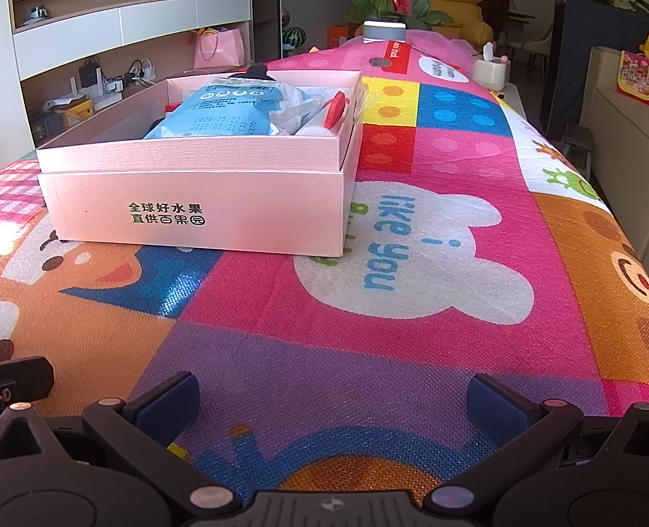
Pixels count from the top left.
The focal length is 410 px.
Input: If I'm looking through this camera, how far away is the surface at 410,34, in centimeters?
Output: around 85.0 cm
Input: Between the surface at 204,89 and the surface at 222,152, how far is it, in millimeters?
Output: around 79 mm
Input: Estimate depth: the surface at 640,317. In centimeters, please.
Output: around 18.2 cm
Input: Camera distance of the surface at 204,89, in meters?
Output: around 0.240 m
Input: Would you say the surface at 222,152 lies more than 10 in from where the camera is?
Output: nope
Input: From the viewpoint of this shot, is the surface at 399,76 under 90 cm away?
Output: yep
